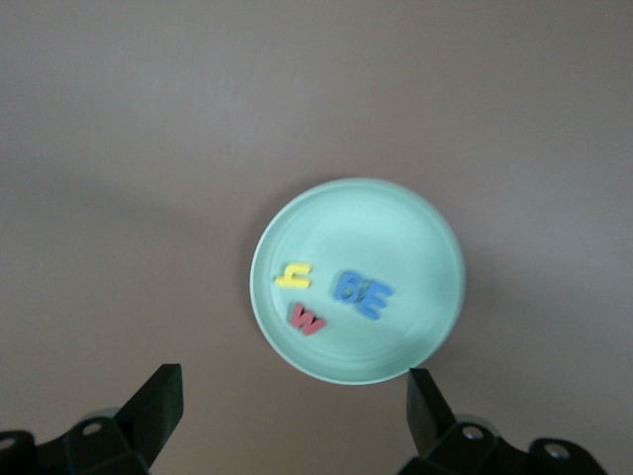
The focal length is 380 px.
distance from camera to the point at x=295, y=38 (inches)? Depth: 13.8 inches.
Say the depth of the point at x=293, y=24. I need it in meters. It's roughly 0.347 meters from the lens.
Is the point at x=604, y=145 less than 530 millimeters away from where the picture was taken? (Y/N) Y.
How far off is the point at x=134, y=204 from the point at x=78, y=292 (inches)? The distance is about 4.4 inches.
